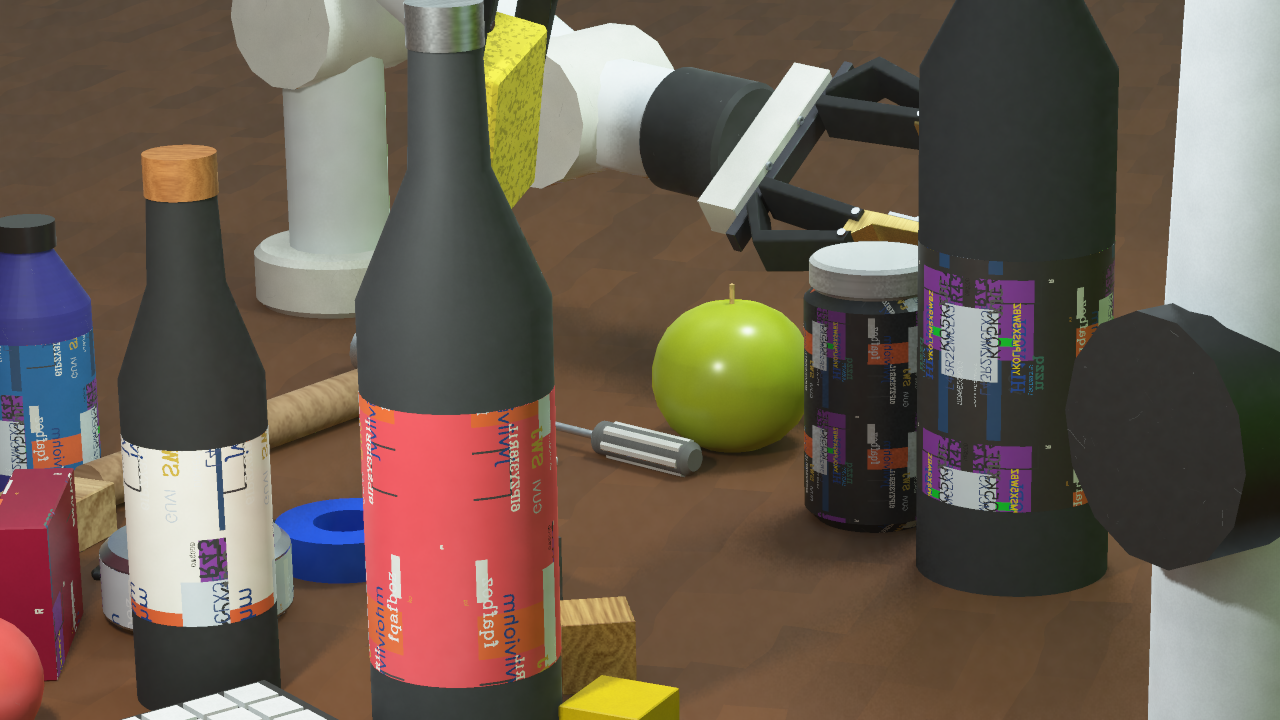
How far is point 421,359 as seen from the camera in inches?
48.02

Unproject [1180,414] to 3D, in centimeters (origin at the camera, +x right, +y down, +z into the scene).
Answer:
(18.2, 1.8, 109.3)

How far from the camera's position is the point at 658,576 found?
1492 mm

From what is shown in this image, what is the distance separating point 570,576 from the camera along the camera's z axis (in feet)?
4.902

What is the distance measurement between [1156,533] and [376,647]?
0.326 m

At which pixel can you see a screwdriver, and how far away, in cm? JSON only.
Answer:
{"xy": [641, 447], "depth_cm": 164.2}

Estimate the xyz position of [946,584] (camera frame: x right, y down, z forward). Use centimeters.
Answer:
(13.9, 10.2, 147.2)

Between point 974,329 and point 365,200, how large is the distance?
0.612 m

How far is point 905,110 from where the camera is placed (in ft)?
5.659

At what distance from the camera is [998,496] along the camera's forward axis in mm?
1446

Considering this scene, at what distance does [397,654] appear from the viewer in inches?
49.60

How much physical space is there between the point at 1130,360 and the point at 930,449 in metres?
0.359

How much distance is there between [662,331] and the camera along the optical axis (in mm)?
1903

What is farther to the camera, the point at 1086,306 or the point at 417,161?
the point at 1086,306

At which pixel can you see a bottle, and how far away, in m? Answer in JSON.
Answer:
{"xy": [43, 354], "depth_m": 1.589}

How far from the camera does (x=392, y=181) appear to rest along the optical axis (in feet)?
7.559

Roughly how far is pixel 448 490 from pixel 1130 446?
10.56 inches
